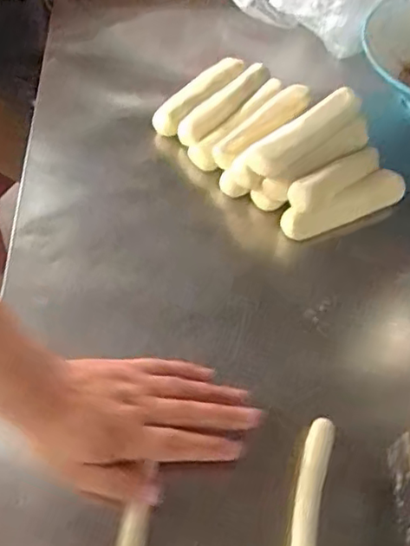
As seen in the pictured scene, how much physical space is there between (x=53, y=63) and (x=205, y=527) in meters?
0.557

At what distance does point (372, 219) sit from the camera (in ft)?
2.019

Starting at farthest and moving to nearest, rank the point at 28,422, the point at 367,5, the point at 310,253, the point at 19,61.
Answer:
the point at 19,61 → the point at 367,5 → the point at 310,253 → the point at 28,422

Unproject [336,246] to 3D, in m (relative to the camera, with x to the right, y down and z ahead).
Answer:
(0.129, -0.025, 0.597)

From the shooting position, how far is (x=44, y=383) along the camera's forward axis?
44.5 cm

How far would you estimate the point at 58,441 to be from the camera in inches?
17.05

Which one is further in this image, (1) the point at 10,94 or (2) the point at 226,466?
(1) the point at 10,94

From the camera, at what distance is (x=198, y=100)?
624 millimetres

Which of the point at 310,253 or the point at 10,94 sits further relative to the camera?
the point at 10,94

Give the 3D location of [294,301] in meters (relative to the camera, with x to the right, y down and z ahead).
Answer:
(0.083, 0.027, 0.565)

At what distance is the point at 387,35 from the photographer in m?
0.728

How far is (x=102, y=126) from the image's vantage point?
694mm

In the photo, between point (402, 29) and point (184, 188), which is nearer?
point (184, 188)

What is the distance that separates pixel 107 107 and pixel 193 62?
0.593ft

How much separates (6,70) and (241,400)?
0.825 metres

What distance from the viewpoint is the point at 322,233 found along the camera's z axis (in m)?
0.590

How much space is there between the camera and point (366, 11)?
68.3 centimetres

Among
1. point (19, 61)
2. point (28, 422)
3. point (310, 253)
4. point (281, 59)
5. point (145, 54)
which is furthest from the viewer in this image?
point (19, 61)

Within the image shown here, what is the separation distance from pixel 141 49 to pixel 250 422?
0.584 meters

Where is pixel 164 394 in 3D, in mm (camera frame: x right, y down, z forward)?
(-32, 96, 467)

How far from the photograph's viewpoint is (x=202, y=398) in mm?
471

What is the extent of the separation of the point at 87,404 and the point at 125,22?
590 mm

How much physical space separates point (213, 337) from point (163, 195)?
177 millimetres
